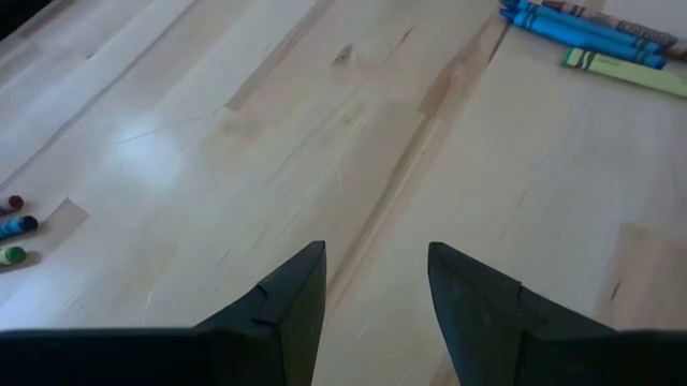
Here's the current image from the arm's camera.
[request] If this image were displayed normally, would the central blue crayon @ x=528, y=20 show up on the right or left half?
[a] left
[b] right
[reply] b
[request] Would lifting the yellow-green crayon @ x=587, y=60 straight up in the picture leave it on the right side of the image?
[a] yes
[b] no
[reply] a
